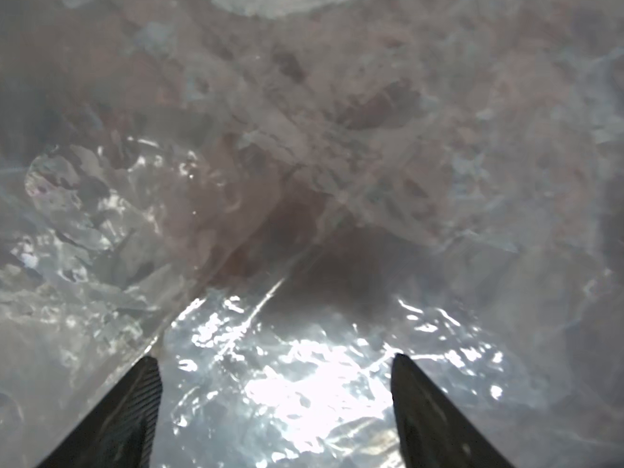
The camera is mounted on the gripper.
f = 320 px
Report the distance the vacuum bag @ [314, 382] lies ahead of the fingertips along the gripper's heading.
0.007 m.
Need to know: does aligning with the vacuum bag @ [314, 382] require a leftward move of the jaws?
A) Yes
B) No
B
